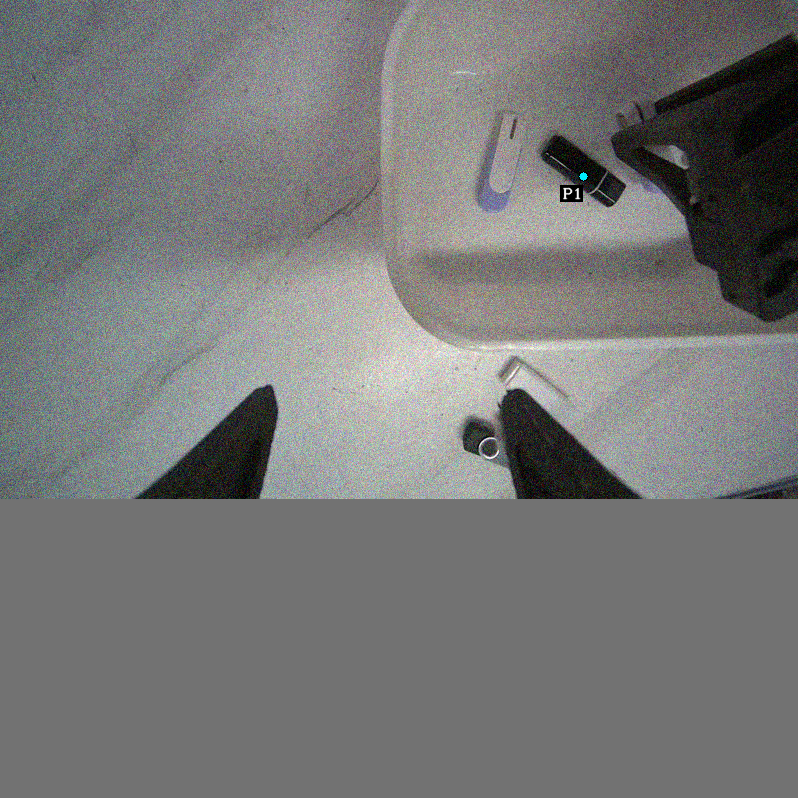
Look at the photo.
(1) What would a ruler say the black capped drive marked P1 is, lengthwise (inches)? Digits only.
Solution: 2.3
